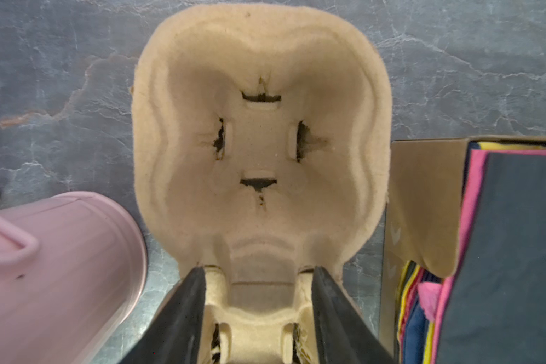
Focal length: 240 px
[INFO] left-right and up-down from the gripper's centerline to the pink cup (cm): 8.6 left; 0.6 up
